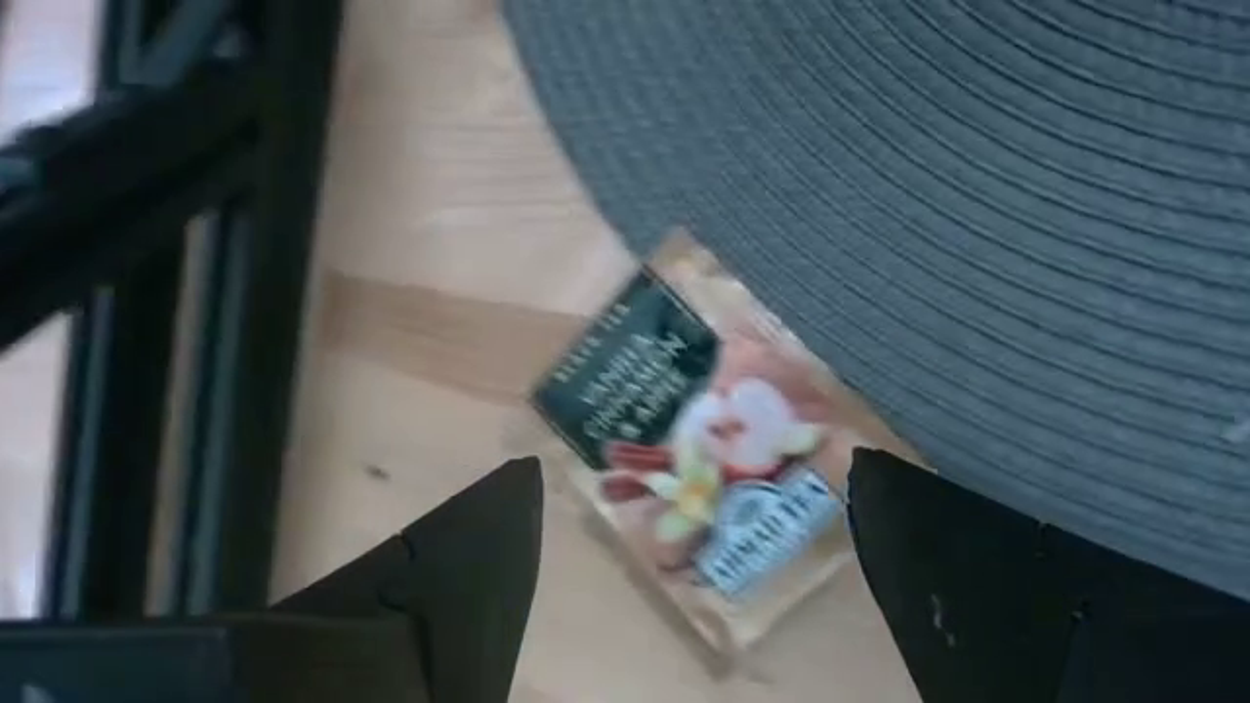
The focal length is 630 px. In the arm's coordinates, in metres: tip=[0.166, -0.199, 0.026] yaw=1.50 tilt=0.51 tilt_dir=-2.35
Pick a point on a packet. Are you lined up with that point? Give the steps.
Packet: at (713, 426)
Where the gripper would land: (741, 436)
Offset right in the picture ≈ -0.006 m
Offset up in the picture ≈ 0.002 m
Picture right, in the arm's axes = (cos(yaw), sin(yaw)) = (cos(1.50), sin(1.50)) = (0.071, 0.997)
Picture up, in the arm's axes = (-sin(yaw), cos(yaw)) = (-0.997, 0.071)
Move = offset right · picture right + offset up · picture up = -0.006 · (0.071, 0.997) + 0.002 · (-0.997, 0.071) = (-0.002, -0.006) m
Goal = tip + move = (0.166, -0.199) + (-0.002, -0.006) = (0.164, -0.205) m
Distance to move = √((-0.002)² + (-0.006)²) = 0.006 m
Lined up (within 0.02 m)? 0.006 < 0.02, so yes
